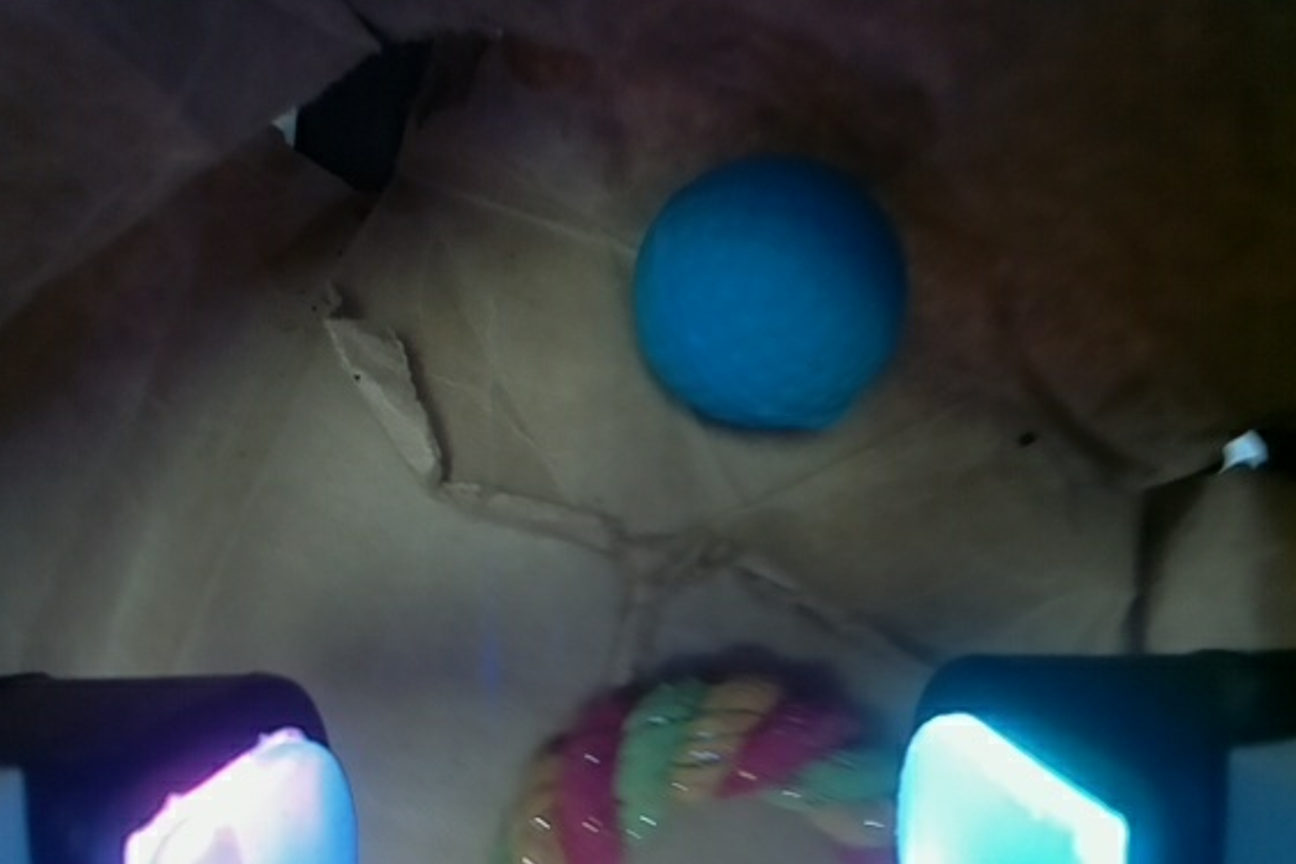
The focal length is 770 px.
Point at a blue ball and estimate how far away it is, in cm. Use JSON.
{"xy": [772, 292], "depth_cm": 10.4}
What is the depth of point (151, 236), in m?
0.108
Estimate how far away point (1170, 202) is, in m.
0.091
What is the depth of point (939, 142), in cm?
10.3
